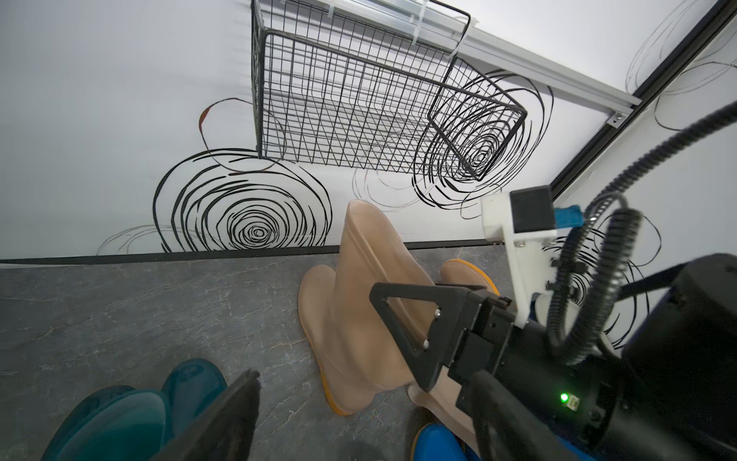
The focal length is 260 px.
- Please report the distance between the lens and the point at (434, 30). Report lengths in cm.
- Looks like 32.7 cm.
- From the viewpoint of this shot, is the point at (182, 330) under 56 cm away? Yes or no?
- yes
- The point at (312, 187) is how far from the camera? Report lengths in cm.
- About 50.4 cm from the camera.
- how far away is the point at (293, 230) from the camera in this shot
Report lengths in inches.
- The depth is 21.9 in.
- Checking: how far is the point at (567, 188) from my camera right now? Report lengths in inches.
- Its depth is about 28.1 in.
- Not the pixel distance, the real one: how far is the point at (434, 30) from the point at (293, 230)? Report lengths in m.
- About 0.409 m.
